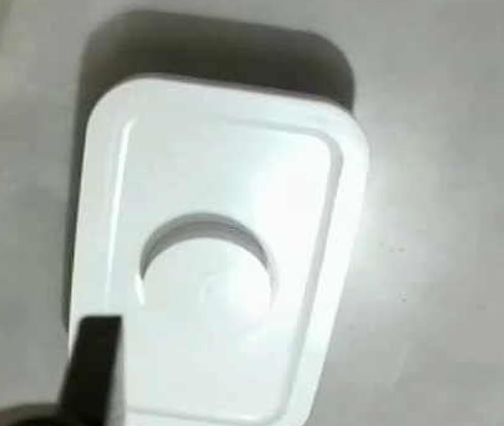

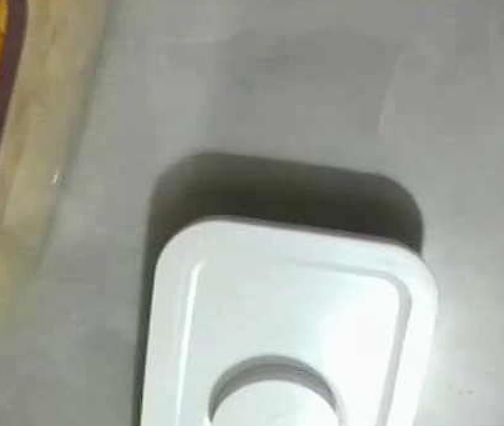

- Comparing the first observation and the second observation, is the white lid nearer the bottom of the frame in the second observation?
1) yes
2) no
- 1
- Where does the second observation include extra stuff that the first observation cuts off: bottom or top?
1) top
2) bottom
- 1
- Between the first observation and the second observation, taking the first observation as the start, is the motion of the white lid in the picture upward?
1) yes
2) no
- 2
